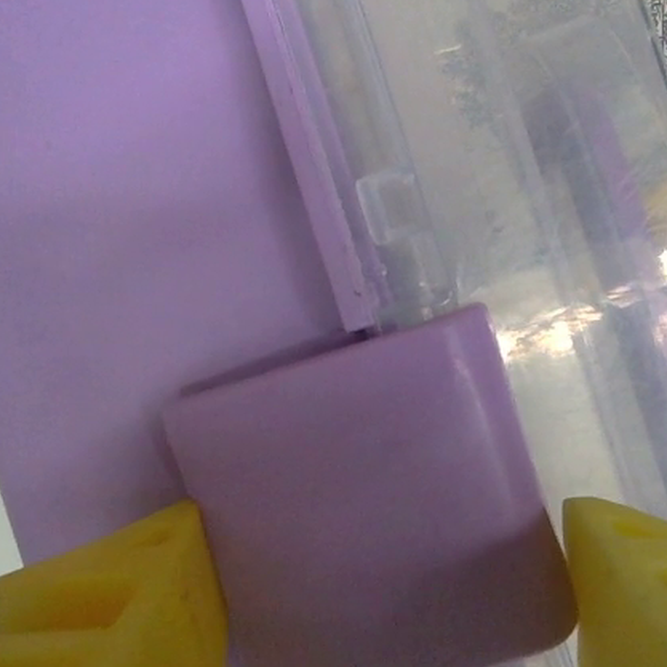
Under 3 centimetres from my fingertips to the purple latch seen at (352, 467)? Yes
